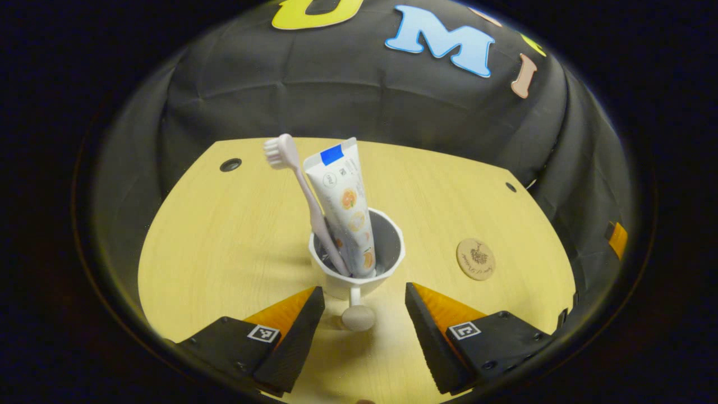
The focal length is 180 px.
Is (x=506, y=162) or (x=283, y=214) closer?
(x=283, y=214)

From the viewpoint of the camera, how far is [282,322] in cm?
7.8

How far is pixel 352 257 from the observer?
140 millimetres

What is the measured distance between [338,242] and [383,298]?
137mm

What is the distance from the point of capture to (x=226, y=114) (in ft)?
1.427

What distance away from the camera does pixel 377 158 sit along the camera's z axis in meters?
0.461

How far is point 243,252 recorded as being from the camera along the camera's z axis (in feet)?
0.715

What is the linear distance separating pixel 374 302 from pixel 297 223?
17.9cm

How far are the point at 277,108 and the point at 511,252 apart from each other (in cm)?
83.1

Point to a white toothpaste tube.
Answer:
(345, 202)

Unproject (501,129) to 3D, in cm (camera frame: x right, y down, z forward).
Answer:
(56.6, -36.3, 49.5)

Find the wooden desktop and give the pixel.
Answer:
[235, 235]

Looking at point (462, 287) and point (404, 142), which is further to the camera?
point (404, 142)

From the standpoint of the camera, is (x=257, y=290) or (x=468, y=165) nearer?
(x=257, y=290)

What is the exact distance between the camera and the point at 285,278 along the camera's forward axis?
0.681 ft

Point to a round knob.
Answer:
(358,315)

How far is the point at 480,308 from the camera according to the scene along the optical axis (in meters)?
0.203

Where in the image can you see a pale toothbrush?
[317, 221]

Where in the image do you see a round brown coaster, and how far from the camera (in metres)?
[475, 259], 0.273 metres

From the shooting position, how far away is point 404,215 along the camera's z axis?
326 millimetres

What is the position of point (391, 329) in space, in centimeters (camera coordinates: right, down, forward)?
(3.9, 17.5, 17.9)

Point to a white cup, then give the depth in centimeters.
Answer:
[351, 285], 12.5 centimeters

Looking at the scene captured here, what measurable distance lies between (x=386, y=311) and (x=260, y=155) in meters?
0.468
